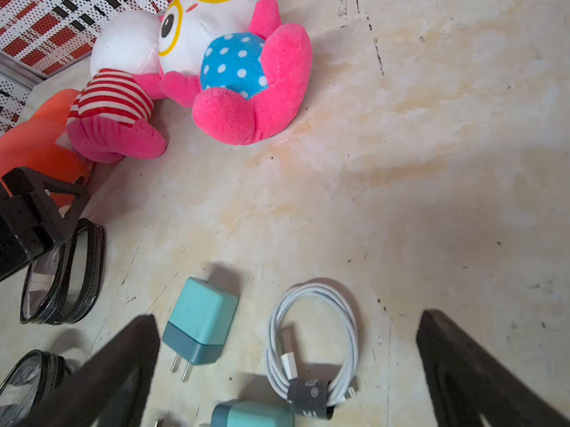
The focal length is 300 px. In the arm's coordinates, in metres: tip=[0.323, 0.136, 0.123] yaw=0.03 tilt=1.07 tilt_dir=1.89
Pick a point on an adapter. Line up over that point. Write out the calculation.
Adapter: at (199, 330)
Going straight down, the gripper lands at: (372, 349)
Error right in the image ≈ -0.115 m
Error up in the image ≈ 0.010 m
Image right, in the arm's axes = (cos(yaw), sin(yaw)) = (cos(0.03), sin(0.03)) = (1.000, 0.030)
Image up, in the arm's axes = (-sin(yaw), cos(yaw)) = (-0.030, 1.000)
Move = error right × image right + error up × image up = -0.115 × (1.000, 0.030) + 0.010 × (-0.030, 1.000) = (-0.115, 0.007) m
Goal = tip + move = (0.323, 0.136) + (-0.115, 0.007) = (0.208, 0.143) m
Length of the move = √((-0.115)² + 0.007²) = 0.115 m
Lined up already (within 0.02 m)? 0.115 ≥ 0.02, so no
